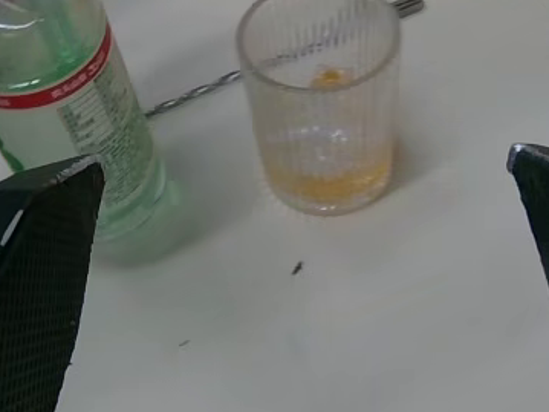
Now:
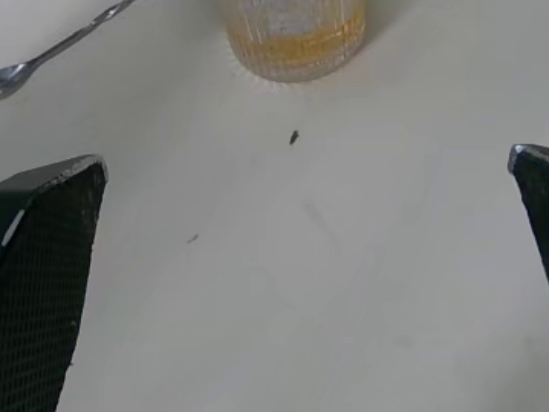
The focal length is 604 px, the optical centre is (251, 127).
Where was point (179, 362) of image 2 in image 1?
out of view
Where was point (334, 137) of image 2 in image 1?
[334, 278]
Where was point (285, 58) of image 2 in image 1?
[306, 193]
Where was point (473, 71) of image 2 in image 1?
[481, 245]
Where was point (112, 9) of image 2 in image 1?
[168, 103]
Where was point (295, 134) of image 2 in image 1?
[300, 265]
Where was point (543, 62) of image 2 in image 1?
out of view
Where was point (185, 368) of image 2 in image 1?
out of view
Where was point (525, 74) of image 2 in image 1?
[530, 261]
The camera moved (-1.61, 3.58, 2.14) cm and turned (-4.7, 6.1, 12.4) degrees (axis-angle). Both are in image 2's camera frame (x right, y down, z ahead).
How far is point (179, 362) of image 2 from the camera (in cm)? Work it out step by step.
Match in image 1: out of view, so can't triangulate
Estimated depth ≈ 22.5 cm
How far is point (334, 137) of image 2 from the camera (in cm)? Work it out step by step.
Match in image 1: (334, 278)
Lens distortion: small
With the camera's turn undone = (334, 278) rotated by (4.7, -6.1, -12.4) degrees = (293, 211)
Shift in y = 211 - 137 = 74 px
Pixels from centre = 211 - 127 = 84 px
Depth = (focal length * move down - pixels from centre * move ahead) / shift = (604 * 3.58 - 84 * 2.14) / 74 = (2162.32 - 179.76) / 74 = 1982.56 / 74 = 26.8 cm
